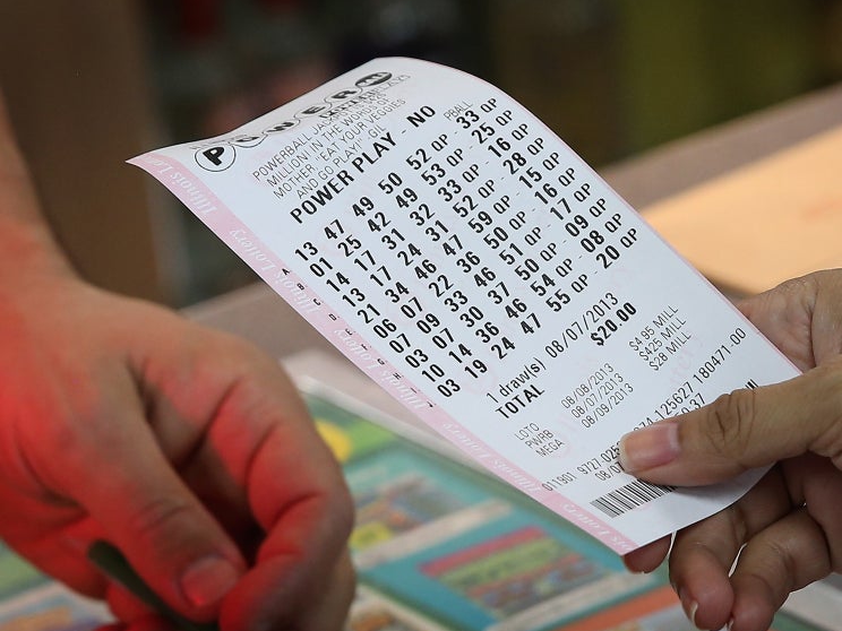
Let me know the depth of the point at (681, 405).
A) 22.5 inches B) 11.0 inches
A) 22.5 inches

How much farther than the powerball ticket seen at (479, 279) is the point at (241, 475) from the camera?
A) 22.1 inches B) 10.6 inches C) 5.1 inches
C) 5.1 inches

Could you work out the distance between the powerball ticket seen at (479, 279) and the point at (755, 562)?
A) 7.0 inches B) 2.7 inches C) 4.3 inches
C) 4.3 inches

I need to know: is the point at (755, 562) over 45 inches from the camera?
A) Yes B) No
B) No

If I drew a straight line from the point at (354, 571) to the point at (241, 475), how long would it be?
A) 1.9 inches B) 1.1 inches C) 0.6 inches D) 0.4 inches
A) 1.9 inches

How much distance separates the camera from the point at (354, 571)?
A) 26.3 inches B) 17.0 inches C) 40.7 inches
A) 26.3 inches

